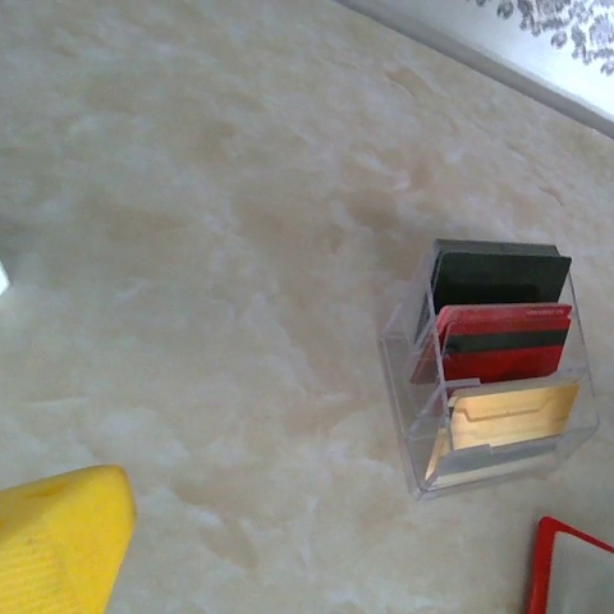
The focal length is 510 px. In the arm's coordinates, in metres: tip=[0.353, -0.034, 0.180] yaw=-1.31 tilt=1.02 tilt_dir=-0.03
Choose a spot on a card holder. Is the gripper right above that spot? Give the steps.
Card holder: at (457, 447)
Where the gripper would land: (223, 545)
Error right in the image ≈ 0.105 m
Error up in the image ≈ 0.050 m
Image right, in the arm's axes = (cos(yaw), sin(yaw)) = (cos(-1.31), sin(-1.31)) = (0.258, -0.966)
Image up, in the arm's axes = (-sin(yaw), cos(yaw)) = (0.966, 0.258)
Move = error right × image right + error up × image up = 0.105 × (0.258, -0.966) + 0.050 × (0.966, 0.258) = (0.075, -0.089) m
New position = tip + move = (0.353, -0.034) + (0.075, -0.089) = (0.428, -0.123) m
Distance to move = √(0.075² + (-0.089)²) = 0.116 m
Lined up (within 0.02 m)? 0.116 ≥ 0.02, so no
